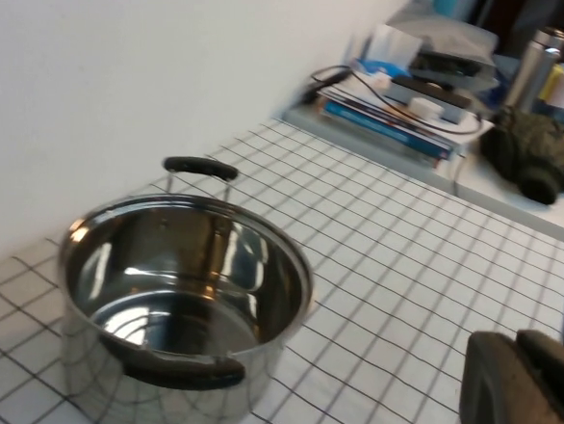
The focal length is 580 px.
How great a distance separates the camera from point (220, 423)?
510 mm

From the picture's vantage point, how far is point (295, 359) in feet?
2.103

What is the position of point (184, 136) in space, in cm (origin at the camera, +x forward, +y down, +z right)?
(87.0, -11.3, -14.6)

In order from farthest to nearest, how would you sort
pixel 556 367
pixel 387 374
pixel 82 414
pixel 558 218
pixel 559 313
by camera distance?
pixel 558 218 > pixel 559 313 > pixel 387 374 > pixel 82 414 > pixel 556 367

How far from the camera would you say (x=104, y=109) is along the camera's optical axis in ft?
2.215

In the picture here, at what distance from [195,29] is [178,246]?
301 mm

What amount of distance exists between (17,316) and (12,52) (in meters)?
0.259

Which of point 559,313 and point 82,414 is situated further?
point 559,313

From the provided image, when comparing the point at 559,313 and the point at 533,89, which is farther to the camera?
the point at 533,89

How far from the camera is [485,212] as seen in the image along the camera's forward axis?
106.2 centimetres

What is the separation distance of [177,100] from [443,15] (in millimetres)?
1189

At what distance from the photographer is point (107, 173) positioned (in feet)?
2.428

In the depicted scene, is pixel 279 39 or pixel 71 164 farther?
pixel 279 39

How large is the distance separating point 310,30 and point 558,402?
1.050 m

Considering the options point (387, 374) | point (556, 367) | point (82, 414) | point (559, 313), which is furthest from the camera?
point (559, 313)

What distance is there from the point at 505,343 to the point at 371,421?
52.4cm

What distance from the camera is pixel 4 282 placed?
63.0 centimetres

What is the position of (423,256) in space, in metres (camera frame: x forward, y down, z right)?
(0.884, 0.068, 0.216)

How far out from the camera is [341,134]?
1.161m

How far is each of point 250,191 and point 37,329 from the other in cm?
43.4

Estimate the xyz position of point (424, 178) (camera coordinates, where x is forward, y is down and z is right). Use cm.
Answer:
(111.7, -6.4, 27.4)

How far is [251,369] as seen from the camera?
0.485 metres

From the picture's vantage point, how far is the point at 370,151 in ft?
3.762
